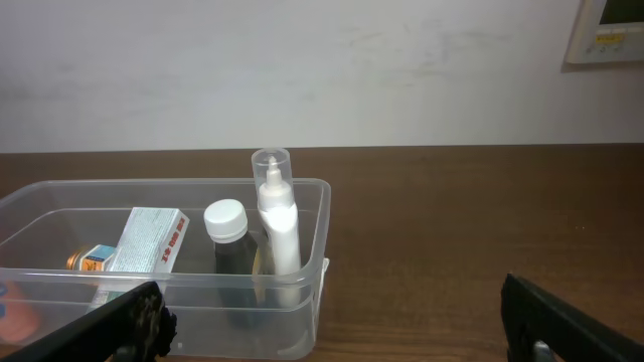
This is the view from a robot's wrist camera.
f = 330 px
Nearer to camera: pixel column 209, row 339, or the wall panel? Tell me briefly. Write "null" for anything that's not in the picture.
Closer: pixel column 209, row 339
Depth check: is pixel column 286, row 231 in front of pixel column 72, row 36 from the camera's point of view? Write 1 for yes and 0 for no.
1
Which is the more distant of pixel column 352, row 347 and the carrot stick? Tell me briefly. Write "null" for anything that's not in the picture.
null
